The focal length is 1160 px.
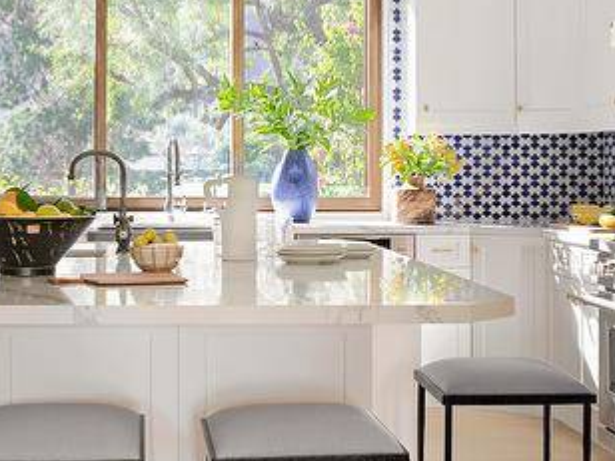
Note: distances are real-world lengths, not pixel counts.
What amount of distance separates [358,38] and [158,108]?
46.0 inches

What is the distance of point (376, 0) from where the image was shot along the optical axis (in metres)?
6.38

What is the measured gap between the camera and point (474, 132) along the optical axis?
6.05 m

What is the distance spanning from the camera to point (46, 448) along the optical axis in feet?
7.30

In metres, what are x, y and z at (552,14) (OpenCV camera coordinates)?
(1.22, -1.08, 5.87)

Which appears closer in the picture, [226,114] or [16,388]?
[16,388]

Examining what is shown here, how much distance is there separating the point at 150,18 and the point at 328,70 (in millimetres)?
1019

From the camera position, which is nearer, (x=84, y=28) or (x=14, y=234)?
(x=14, y=234)

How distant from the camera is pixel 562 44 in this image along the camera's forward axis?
19.1ft

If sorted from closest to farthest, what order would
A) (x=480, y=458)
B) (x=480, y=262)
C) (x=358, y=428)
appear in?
(x=358, y=428) → (x=480, y=458) → (x=480, y=262)

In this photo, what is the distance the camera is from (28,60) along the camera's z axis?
6231 millimetres

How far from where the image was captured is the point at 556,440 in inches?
204

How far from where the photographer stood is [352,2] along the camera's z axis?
639 centimetres

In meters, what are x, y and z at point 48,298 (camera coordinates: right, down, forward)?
(-0.53, 0.14, 2.37)

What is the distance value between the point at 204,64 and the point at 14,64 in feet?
3.42

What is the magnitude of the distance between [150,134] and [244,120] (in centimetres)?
52

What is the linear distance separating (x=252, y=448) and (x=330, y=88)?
3.98m

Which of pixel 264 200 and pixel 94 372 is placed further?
pixel 264 200

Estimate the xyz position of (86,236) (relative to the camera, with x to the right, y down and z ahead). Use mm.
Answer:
(-882, 25, 4591)

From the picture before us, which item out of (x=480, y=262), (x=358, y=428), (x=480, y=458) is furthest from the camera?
(x=480, y=262)

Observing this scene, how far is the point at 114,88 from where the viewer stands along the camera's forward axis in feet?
20.6

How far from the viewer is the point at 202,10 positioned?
6.30 m

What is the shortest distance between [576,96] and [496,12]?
60cm
